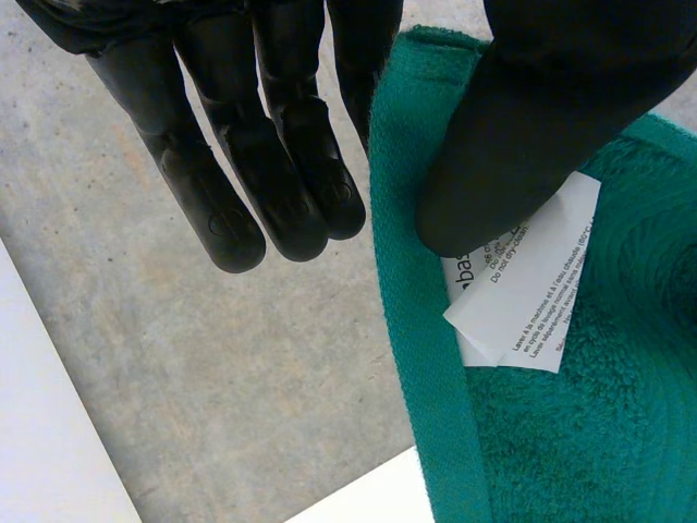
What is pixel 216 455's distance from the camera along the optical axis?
0.64 meters

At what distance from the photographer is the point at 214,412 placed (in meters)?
0.64

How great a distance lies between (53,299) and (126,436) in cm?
23.1

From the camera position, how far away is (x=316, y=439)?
25.48 inches

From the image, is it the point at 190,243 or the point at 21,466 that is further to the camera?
the point at 190,243

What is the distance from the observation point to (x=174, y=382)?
0.64 m

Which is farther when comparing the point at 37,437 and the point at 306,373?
the point at 306,373

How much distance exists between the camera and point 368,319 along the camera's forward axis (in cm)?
66.7

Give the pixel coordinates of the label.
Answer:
(522, 286)

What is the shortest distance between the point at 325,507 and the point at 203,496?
0.600 ft

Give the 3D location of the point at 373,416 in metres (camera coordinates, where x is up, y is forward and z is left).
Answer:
(-0.233, 0.656, -0.036)

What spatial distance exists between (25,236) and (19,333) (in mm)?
157

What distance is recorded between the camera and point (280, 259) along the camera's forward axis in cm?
66.3

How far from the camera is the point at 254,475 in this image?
0.64 meters

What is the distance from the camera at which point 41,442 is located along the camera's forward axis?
0.51 m

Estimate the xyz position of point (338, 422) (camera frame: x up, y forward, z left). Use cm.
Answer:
(-24.0, 65.2, 1.7)

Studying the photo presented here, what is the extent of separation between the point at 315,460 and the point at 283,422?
7.5cm
